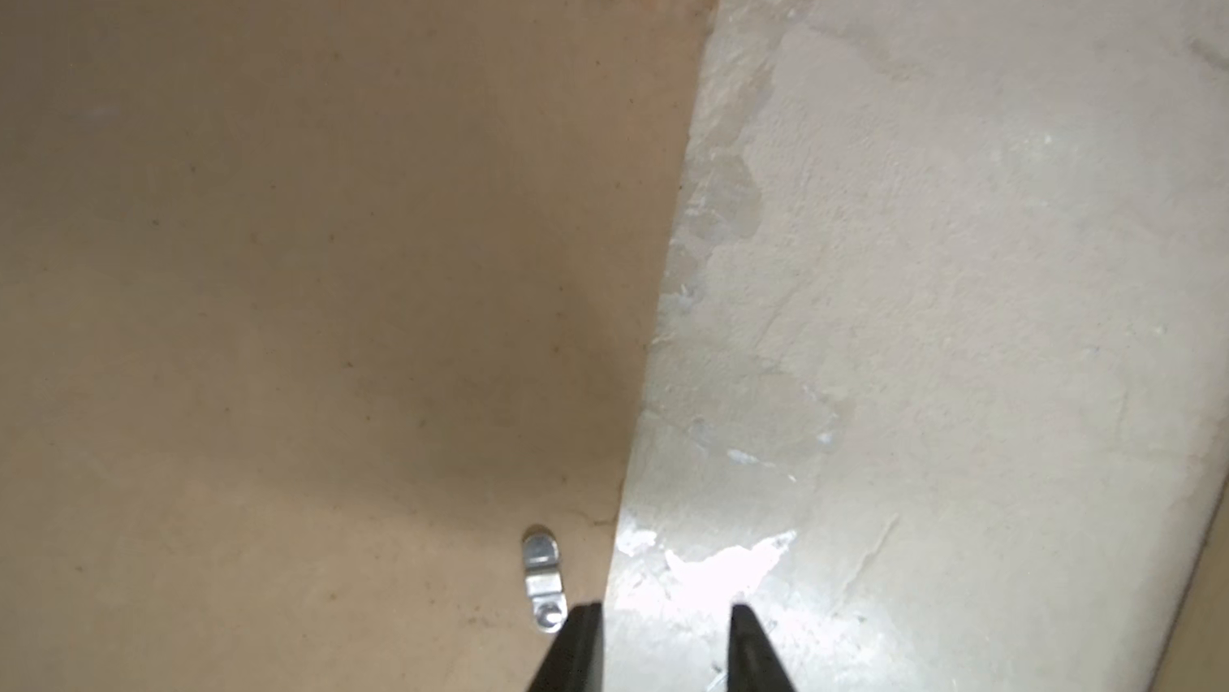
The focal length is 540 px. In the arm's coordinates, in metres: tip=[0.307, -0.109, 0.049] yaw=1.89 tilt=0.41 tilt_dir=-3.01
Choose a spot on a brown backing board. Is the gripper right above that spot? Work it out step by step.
Brown backing board: at (304, 100)
Spot straight below the gripper: (645, 542)
Gap right in the picture ≈ -0.073 m
Gap up in the picture ≈ 0.096 m
Picture right, in the arm's axes = (cos(yaw), sin(yaw)) = (cos(1.89), sin(1.89)) = (-0.314, 0.949)
Picture up, in the arm's axes = (-sin(yaw), cos(yaw)) = (-0.949, -0.314)
Move = gap right × picture right + gap up × picture up = -0.073 × (-0.314, 0.949) + 0.096 × (-0.949, -0.314) = (-0.068, -0.099) m
New position = tip + move = (0.307, -0.109) + (-0.068, -0.099) = (0.239, -0.208) m
Distance to move = √((-0.068)² + (-0.099)²) = 0.120 m
Lined up (within 0.02 m)? 0.120 ≥ 0.02, so no
